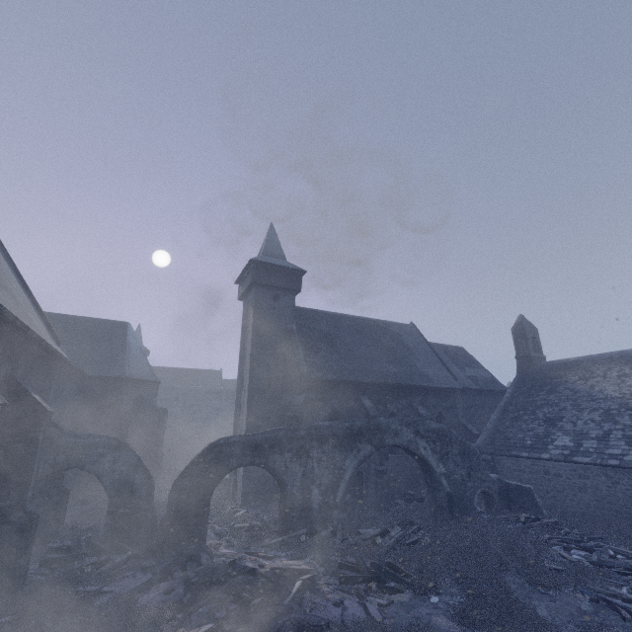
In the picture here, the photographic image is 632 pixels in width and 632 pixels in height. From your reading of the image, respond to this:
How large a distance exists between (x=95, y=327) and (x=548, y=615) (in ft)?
94.1

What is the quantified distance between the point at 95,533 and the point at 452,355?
1089 inches

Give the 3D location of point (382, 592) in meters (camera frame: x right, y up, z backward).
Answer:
(1.87, -7.74, -8.87)

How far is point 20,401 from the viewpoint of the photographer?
369 inches

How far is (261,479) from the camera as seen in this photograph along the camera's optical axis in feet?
60.4

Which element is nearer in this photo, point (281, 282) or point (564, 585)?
point (564, 585)

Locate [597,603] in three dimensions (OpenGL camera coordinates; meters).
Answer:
(7.63, -7.79, -8.55)

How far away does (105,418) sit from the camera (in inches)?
831

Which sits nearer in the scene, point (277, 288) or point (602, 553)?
point (602, 553)

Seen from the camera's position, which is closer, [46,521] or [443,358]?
[46,521]

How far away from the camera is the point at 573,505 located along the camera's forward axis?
16.2 meters

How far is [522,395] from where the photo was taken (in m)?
22.8

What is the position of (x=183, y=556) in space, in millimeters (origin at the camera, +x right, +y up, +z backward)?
(-4177, -7562, -9938)

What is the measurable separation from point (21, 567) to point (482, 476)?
1865cm

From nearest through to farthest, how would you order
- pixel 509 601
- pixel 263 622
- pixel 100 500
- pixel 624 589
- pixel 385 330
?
pixel 263 622
pixel 509 601
pixel 624 589
pixel 100 500
pixel 385 330

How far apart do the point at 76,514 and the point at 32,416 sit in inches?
336

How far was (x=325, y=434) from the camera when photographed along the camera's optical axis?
14227mm

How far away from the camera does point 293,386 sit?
19.4m

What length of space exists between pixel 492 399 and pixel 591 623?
68.6 feet

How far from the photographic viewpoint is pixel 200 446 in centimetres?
3547

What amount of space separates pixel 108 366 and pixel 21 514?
48.5ft

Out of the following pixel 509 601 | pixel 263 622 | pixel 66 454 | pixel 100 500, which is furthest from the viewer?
pixel 100 500

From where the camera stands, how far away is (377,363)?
74.2ft
